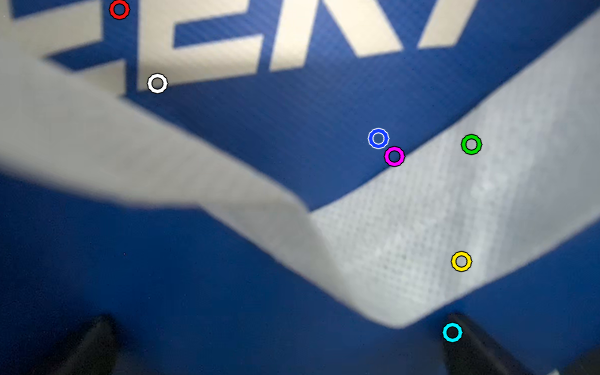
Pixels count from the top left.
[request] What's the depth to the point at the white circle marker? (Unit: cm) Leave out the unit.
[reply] 6.1
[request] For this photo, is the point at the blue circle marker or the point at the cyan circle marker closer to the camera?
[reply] point at the blue circle marker
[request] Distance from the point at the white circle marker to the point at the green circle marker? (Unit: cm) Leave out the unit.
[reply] 6.7
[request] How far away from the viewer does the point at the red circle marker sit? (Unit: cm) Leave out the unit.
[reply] 5.2
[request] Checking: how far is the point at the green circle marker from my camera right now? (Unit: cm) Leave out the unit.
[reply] 7.6
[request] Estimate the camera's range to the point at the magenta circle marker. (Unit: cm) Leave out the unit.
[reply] 7.9
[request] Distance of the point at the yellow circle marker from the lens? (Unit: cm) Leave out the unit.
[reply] 8.9
